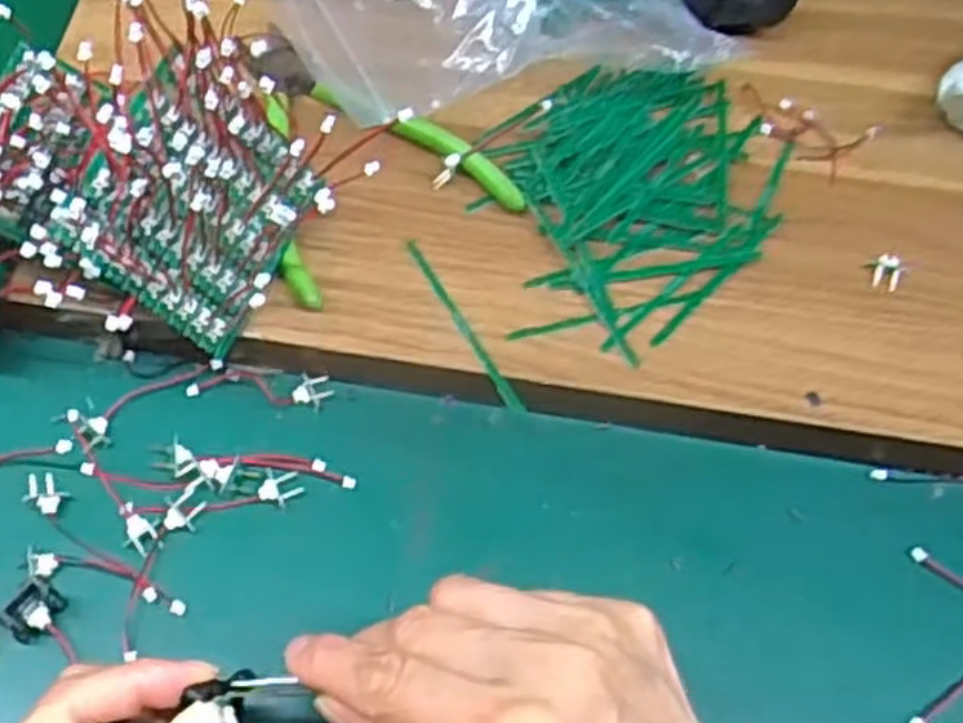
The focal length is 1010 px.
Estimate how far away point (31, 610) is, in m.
0.35
